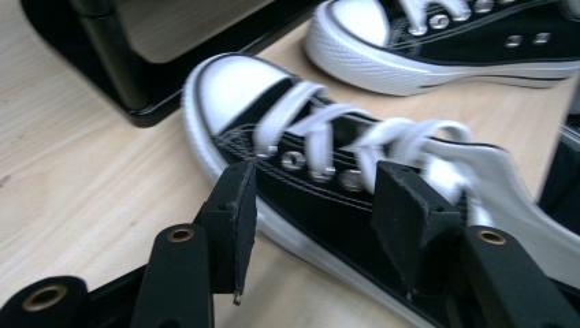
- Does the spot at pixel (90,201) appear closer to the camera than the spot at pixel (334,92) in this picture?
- yes
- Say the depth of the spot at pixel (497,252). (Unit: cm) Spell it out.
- six centimetres
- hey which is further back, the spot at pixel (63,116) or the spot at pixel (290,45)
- the spot at pixel (290,45)
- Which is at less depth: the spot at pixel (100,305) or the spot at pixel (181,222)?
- the spot at pixel (100,305)
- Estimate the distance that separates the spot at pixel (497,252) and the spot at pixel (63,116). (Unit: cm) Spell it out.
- twenty-four centimetres
